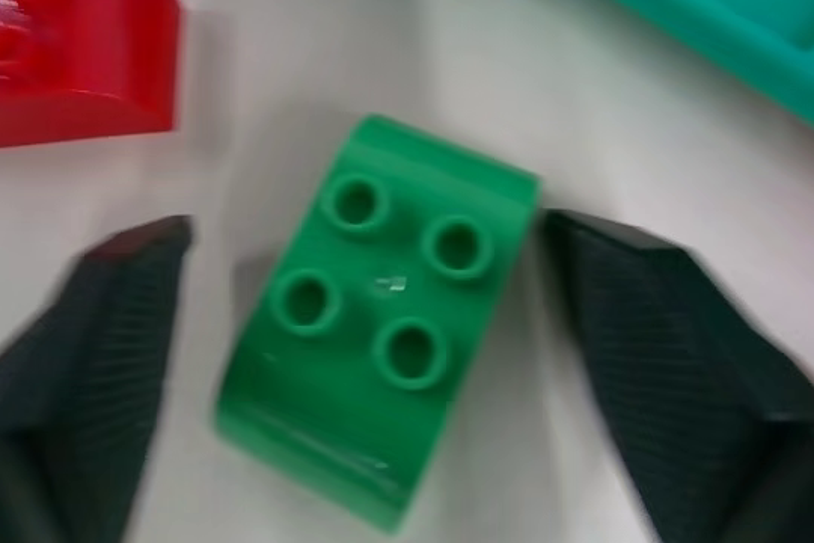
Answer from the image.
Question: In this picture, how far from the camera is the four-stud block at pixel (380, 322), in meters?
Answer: 0.083 meters

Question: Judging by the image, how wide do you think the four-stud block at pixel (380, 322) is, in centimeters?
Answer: 3.1 centimeters

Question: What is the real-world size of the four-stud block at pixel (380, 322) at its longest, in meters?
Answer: 0.054 meters

